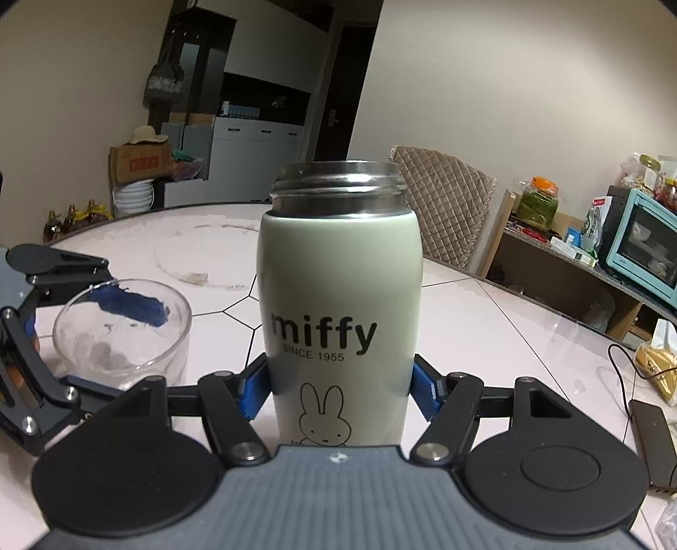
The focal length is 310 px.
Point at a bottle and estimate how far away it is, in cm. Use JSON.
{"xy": [341, 305], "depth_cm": 8.4}
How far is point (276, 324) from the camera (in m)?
0.10
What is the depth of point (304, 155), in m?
3.07
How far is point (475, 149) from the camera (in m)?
1.14
